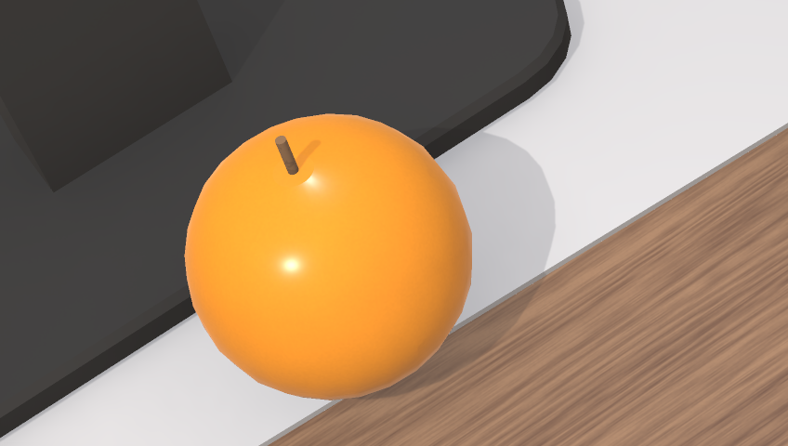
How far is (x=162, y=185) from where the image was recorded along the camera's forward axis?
0.550m

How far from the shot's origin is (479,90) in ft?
1.785

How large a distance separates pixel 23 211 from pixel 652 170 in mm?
161

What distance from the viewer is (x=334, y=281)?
18.17 inches

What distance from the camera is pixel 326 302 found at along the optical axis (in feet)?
1.517

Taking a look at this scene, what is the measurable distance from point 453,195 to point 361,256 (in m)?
0.033

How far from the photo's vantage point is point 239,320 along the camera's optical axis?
18.53 inches

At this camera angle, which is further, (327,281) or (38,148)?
(38,148)

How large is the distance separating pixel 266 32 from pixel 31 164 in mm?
71

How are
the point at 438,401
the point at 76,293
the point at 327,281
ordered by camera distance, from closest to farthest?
the point at 327,281
the point at 438,401
the point at 76,293

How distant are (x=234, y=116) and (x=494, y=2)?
0.074 metres

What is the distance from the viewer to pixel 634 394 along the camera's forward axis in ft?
1.601

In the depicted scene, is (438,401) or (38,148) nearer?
(438,401)

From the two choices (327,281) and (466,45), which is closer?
(327,281)

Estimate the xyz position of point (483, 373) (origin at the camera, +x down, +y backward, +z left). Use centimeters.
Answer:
(3.5, -50.2, -2.1)

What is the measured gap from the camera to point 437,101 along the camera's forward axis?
1.789 ft

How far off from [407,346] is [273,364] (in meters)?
0.030

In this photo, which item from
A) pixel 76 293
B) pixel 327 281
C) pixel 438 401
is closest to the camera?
pixel 327 281

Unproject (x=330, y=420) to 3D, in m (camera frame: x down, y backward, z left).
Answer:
(0.046, -0.504, 0.015)

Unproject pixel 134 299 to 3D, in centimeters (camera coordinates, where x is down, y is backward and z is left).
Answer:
(1.9, -52.7, 6.3)

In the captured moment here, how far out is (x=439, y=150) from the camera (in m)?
0.543

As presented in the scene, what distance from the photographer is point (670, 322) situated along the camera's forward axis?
49.8 centimetres

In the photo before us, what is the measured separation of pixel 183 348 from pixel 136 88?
7.1 centimetres
